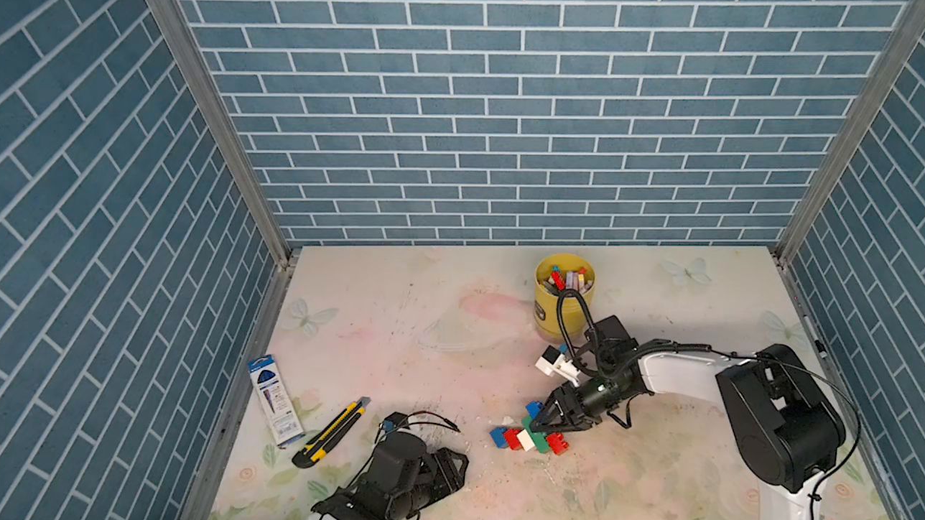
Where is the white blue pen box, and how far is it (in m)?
(279, 410), 0.959 m
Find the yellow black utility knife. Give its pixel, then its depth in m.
(315, 449), 0.908 m
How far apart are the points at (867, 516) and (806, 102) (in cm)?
73.6
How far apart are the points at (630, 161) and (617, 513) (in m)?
0.669
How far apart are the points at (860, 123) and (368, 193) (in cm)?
98.1
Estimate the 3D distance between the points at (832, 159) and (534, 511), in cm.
89.6
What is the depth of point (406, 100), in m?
0.977
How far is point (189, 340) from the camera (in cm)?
92.2
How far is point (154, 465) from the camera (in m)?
0.823
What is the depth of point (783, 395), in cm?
60.1
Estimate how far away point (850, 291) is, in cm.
104.8
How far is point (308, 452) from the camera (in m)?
0.905
